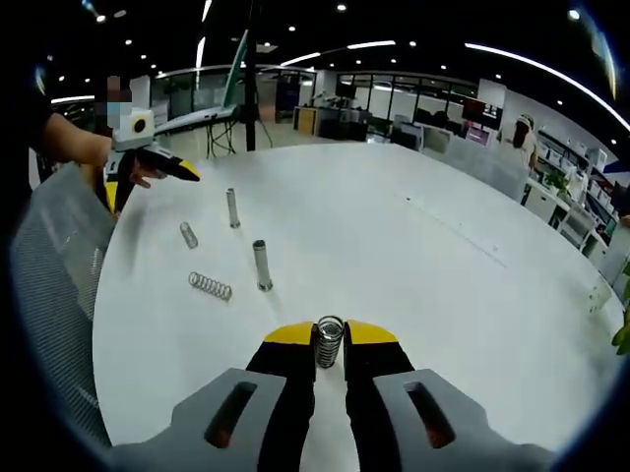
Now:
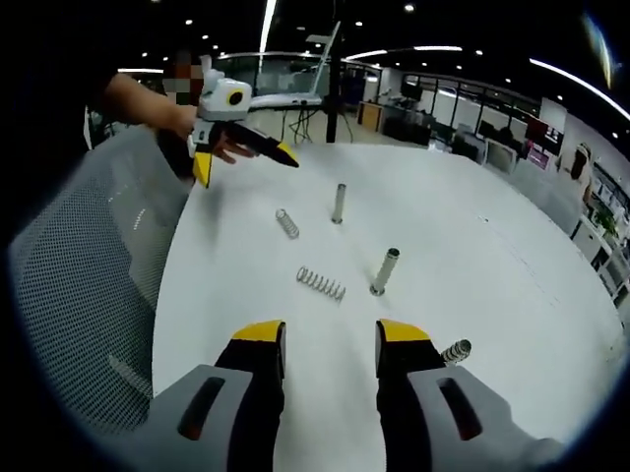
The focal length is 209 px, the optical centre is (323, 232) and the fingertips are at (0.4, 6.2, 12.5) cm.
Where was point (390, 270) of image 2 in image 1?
[266, 264]
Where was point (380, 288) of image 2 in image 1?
[266, 283]
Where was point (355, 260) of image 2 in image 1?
[247, 259]
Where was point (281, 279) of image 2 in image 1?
[179, 287]
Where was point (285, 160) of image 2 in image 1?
[188, 176]
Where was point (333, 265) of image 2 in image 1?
[225, 267]
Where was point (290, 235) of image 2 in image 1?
[190, 245]
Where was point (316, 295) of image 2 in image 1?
[208, 297]
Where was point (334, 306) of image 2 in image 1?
[223, 306]
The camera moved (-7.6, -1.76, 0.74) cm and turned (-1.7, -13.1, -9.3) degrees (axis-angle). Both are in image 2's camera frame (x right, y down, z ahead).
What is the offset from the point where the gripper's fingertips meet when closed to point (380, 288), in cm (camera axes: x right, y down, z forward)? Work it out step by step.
Same point in image 1: (266, 283)
Lens distortion: too large to triangulate
Depth ≈ 20.1 cm
Right of the camera ≈ 5.8 cm
Down from the camera ≈ 5.7 cm
From the fingertips = (right, down, depth) − fingertips = (5.8, 5.7, 20.1) − (0.4, 6.2, 12.5) = (5.4, -0.5, 7.6) cm
If I closed now, would that point be between the fingertips? no
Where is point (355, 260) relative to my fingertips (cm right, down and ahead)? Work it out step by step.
Same point in image 1: (247, 259)
Lens distortion: too large to triangulate
Depth ≈ 24.6 cm
Right of the camera = (x − centre x) × depth / focal length = (355 − 323) × 24.6 / 209 = 3.8 cm
Down from the camera = (y − centre y) × depth / focal length = (260 − 232) × 24.6 / 209 = 3.3 cm
From the fingertips = (right, down, depth) − fingertips = (3.8, 3.3, 24.6) − (0.4, 6.2, 12.5) = (3.4, -2.9, 12.1) cm
If I closed now, would that point be between the fingertips? no
